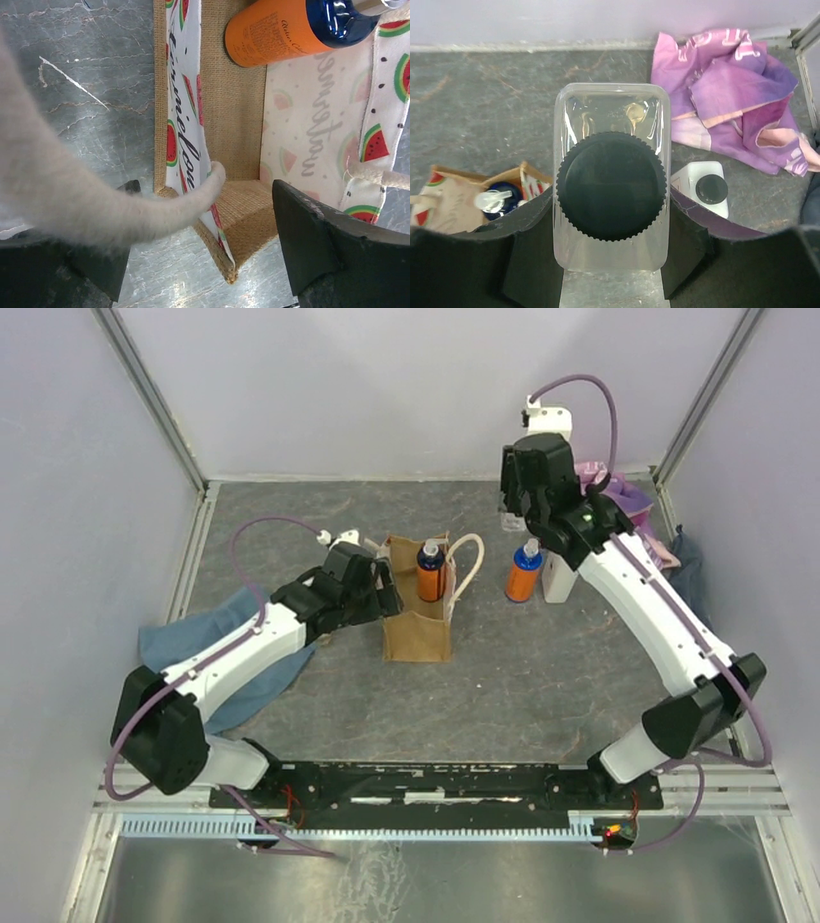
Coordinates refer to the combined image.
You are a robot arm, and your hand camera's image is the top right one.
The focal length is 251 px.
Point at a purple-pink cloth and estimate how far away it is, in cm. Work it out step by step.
Position in the image: (731, 83)
Edge pixels: (735, 29), (735, 158)
Size in the image = 158 - 29 = 129 px
Actual size ≈ 24.6 cm
Depth = focal length × actual size / size in the image = 251 × 24.6 / 129 = 47.9 cm
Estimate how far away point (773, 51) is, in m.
0.558
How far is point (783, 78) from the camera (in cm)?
47.1
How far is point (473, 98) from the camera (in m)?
0.516
